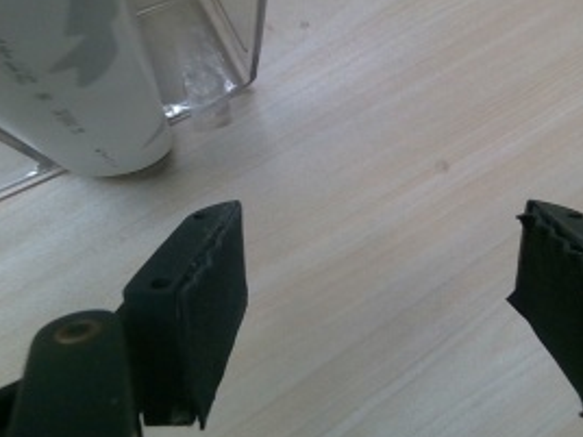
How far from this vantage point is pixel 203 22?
19.2 centimetres

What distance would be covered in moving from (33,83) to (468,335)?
0.588 ft

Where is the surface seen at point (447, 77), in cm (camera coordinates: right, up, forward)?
(7.0, 6.3, 20.4)

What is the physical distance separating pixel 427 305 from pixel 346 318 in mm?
35

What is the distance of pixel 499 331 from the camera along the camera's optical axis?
0.200 meters

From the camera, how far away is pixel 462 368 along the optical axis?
0.196 meters

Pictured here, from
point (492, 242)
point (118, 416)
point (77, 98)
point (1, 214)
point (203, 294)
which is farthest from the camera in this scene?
point (492, 242)

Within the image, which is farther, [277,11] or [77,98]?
[277,11]

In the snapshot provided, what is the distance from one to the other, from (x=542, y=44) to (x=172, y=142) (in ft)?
0.574

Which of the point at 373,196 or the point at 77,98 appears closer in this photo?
the point at 77,98

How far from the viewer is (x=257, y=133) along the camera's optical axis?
0.631 feet

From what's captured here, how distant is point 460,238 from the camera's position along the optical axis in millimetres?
200

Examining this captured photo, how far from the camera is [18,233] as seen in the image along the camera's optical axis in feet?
0.585

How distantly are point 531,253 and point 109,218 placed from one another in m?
0.148

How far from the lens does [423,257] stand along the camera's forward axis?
197 mm

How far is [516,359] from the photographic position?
200mm

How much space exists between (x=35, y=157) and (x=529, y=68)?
0.210 m

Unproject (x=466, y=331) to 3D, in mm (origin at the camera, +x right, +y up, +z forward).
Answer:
(75, -49, 197)

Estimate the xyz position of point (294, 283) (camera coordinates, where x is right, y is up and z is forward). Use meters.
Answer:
(0.002, -0.026, 0.190)

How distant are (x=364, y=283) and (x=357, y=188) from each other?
0.130 feet

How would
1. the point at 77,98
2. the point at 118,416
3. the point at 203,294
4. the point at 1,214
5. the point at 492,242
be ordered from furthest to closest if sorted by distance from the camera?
the point at 492,242 > the point at 1,214 > the point at 77,98 > the point at 203,294 > the point at 118,416

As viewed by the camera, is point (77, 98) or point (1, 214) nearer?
point (77, 98)

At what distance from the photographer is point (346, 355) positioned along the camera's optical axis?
190mm
